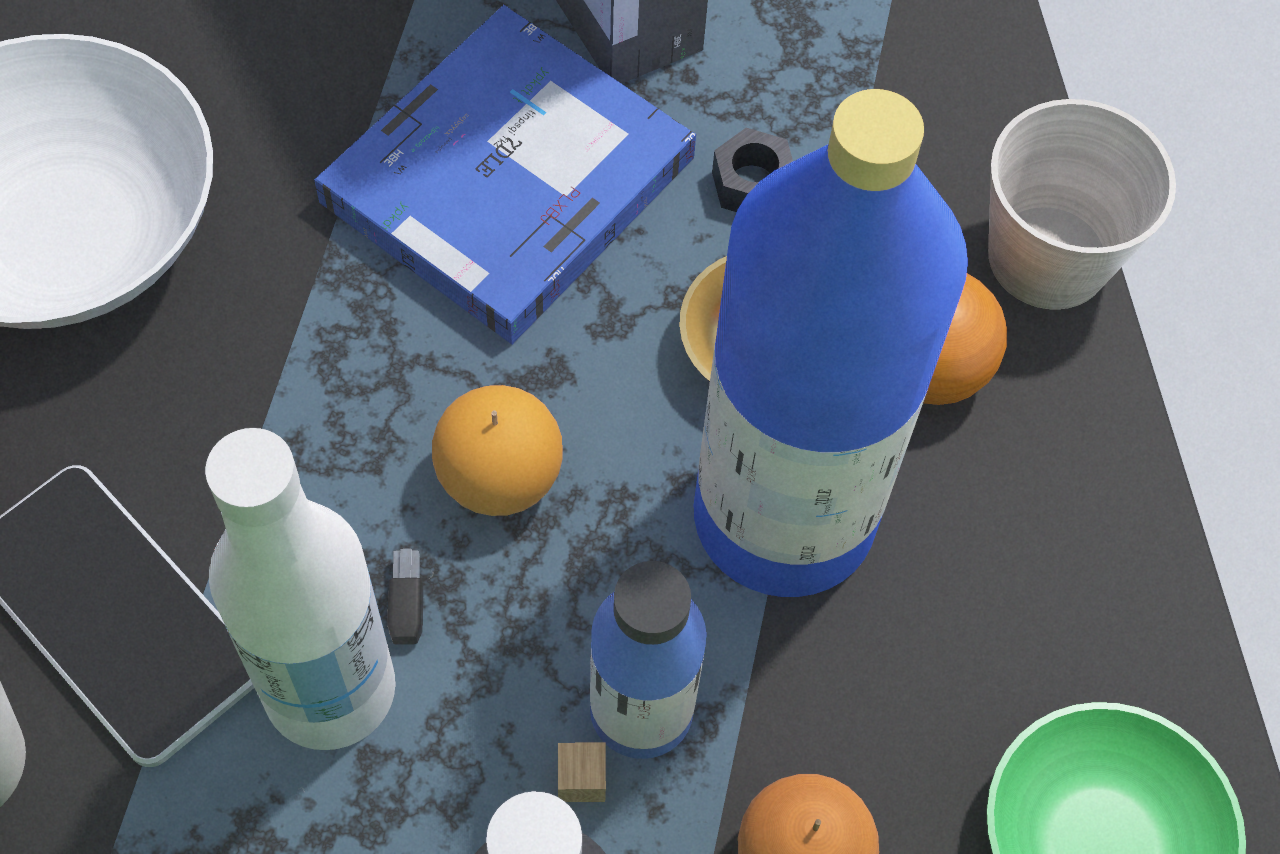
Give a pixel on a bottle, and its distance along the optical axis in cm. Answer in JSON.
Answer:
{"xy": [296, 597], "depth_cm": 70.0}

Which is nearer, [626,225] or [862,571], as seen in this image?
[862,571]

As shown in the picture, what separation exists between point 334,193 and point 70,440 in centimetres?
17.7

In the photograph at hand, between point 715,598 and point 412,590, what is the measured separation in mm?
140

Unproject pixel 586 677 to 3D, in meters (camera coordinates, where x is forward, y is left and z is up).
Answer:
(0.857, 0.024, -0.114)

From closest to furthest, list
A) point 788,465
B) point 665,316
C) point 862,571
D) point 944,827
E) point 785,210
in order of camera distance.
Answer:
point 785,210 < point 788,465 < point 944,827 < point 862,571 < point 665,316

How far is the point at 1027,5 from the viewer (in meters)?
1.041

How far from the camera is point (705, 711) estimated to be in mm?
852

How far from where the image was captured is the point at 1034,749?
832 millimetres

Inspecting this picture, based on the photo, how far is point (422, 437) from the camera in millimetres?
910

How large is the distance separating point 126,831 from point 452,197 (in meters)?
0.343

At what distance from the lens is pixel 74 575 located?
2.833ft

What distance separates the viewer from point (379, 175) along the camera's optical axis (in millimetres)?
950

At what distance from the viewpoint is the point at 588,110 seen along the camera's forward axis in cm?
97.2

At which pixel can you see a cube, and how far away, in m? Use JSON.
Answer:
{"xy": [581, 772], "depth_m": 0.816}

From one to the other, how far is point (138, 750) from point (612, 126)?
1.273 feet

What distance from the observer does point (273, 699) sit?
0.786 metres

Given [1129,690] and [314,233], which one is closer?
[1129,690]

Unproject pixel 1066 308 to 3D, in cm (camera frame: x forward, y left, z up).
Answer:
(95.4, -21.6, 6.0)
